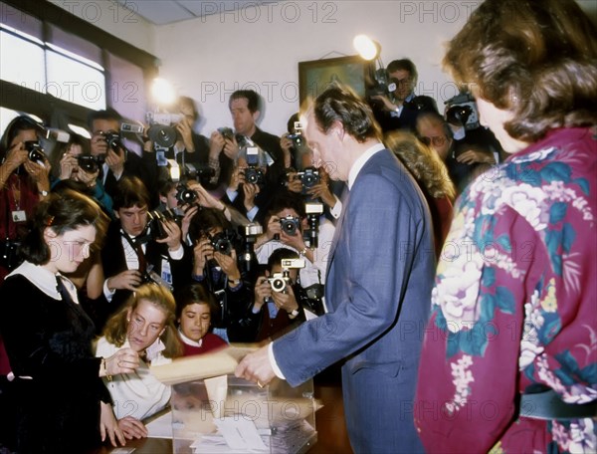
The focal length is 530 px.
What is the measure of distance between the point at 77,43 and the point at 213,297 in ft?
6.39

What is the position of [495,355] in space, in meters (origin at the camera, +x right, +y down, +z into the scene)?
(0.24, 0.16, 0.65)

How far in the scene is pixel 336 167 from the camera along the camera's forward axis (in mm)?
1368

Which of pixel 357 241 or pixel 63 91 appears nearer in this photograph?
pixel 357 241

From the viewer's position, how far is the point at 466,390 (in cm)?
66

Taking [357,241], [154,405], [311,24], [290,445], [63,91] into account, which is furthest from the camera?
[311,24]

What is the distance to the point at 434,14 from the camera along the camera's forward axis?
3.78m

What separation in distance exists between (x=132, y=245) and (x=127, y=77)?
4.98 ft

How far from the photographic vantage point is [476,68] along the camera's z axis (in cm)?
73

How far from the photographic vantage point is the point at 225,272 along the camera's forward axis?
11.0ft

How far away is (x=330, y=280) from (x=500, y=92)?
663 millimetres

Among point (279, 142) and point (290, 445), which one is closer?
point (290, 445)

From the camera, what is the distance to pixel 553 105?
0.68 m

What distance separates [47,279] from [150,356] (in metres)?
0.77

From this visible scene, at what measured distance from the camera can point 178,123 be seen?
3.56 metres

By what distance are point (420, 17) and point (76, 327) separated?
3.18 meters

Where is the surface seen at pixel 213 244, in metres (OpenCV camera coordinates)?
(-0.55, 0.11, 3.39)

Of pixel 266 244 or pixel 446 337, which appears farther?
pixel 266 244

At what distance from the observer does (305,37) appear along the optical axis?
159 inches

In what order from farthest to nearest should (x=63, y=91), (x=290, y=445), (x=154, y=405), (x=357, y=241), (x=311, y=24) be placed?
(x=311, y=24)
(x=63, y=91)
(x=154, y=405)
(x=290, y=445)
(x=357, y=241)

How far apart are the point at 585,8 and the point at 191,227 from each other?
3.06m

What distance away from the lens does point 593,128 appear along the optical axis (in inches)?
27.5

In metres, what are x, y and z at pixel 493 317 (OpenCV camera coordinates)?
(0.24, 0.11, 0.64)
